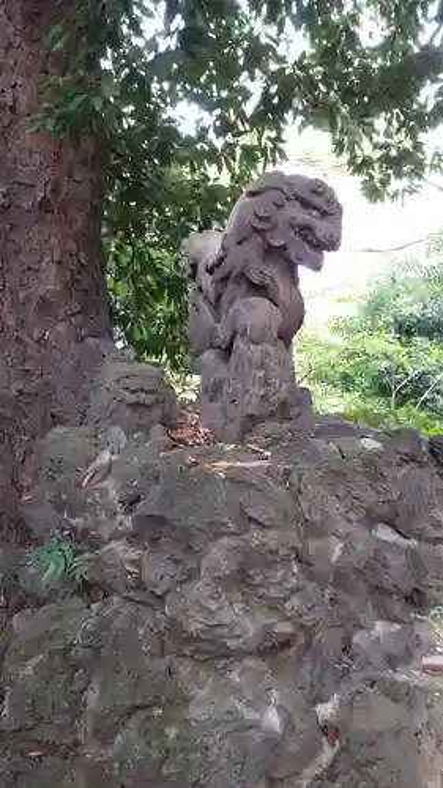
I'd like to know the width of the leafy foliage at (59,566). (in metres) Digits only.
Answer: 0.14
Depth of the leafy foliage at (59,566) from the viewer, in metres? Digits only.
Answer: 3.20
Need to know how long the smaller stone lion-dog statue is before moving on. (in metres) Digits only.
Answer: 0.71
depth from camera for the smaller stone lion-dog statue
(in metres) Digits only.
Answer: 3.43
